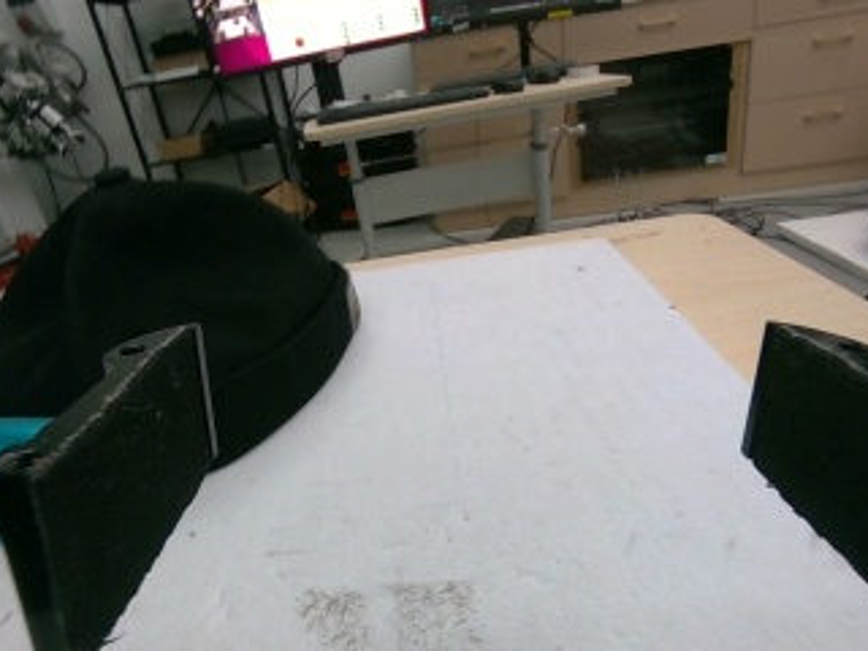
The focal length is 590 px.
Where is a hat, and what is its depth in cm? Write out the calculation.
Pixel: (164, 253)
Endpoints: (12, 282), (344, 351)
Size in pixels = sqrt((344 - 12)**2 + (351 - 282)**2) = 339 px
True size ~ 16.5 cm
Depth = focal length * true size / size in pixels = 590 * 16.5 / 339 = 28.7 cm
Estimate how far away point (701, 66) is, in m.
2.41
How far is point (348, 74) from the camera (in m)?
3.02
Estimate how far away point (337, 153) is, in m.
2.80
